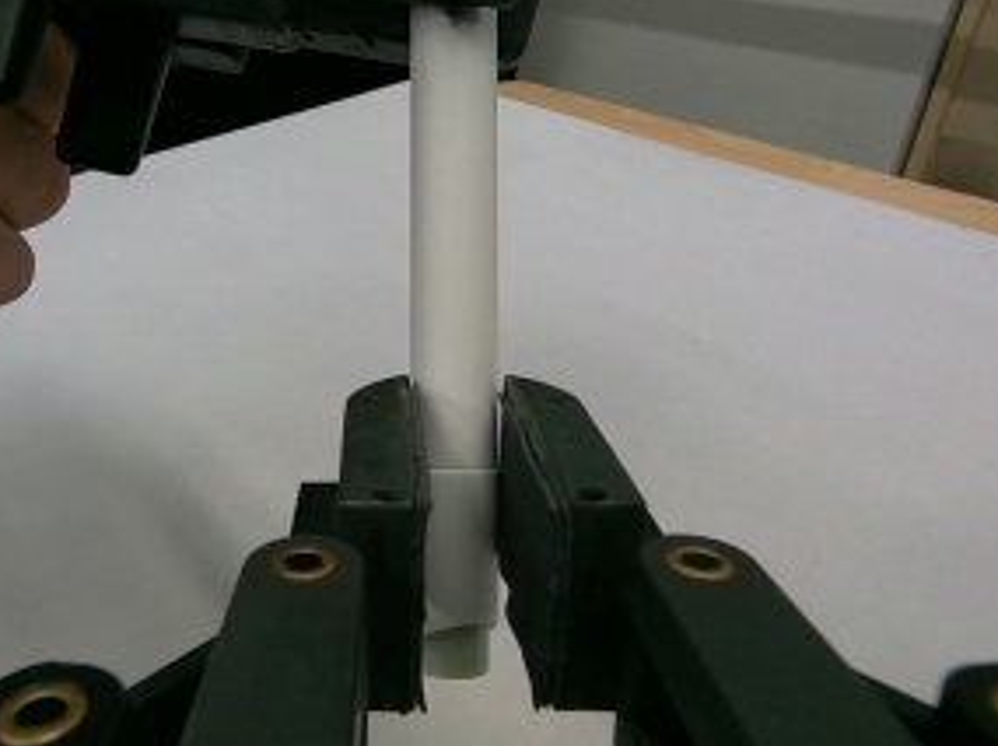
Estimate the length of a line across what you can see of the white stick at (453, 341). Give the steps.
Actual size ≈ 1.1 cm
Edges: (414, 341), (495, 341)
Apparent size = 495 − 414 = 81 px
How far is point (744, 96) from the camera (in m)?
1.373
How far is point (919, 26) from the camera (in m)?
1.141
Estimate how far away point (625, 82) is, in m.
1.541
